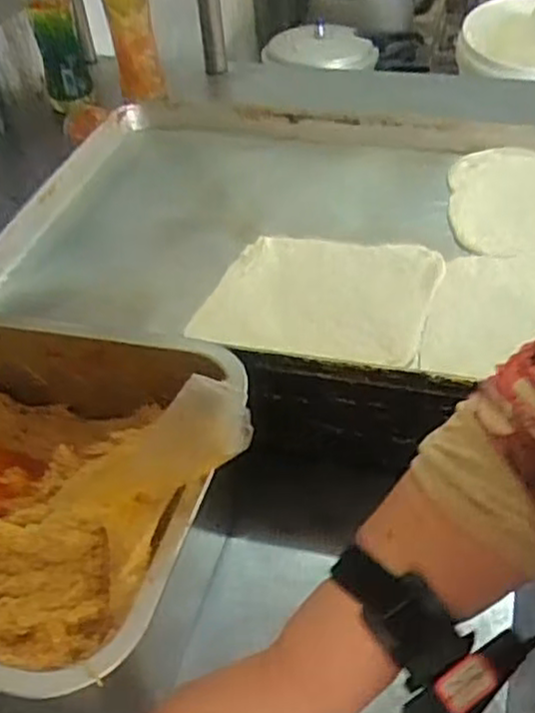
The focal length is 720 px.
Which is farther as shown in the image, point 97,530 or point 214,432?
point 97,530

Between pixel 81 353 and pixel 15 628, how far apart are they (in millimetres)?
217

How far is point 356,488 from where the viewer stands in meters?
0.640

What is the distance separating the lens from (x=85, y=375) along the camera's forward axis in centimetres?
56.9

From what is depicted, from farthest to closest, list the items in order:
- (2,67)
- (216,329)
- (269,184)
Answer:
(2,67) > (269,184) > (216,329)

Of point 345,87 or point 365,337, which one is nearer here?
point 365,337

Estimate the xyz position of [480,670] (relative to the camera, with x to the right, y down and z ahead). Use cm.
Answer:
(10.6, 15.7, 34.0)

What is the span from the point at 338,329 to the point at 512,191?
0.286 metres

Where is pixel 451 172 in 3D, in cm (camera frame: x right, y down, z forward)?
(19.6, -19.3, 77.6)

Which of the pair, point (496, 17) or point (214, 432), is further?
point (496, 17)

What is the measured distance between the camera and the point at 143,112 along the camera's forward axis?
2.838ft

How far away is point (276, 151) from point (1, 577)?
58.5 centimetres

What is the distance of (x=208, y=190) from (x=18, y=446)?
13.78 inches

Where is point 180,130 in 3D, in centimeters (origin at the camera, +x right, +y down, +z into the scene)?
(-9.9, -25.8, 87.3)

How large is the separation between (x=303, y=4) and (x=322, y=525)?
1.809 meters

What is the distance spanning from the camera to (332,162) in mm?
817

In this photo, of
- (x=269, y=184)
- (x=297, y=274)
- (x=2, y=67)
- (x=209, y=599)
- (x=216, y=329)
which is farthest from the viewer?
(x=2, y=67)

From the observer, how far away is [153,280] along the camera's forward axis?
0.665m

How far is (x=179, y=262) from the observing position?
2.269 feet

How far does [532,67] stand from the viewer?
4.787 feet

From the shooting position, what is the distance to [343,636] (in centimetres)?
34.0

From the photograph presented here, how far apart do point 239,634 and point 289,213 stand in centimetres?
41.6

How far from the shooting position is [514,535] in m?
0.326
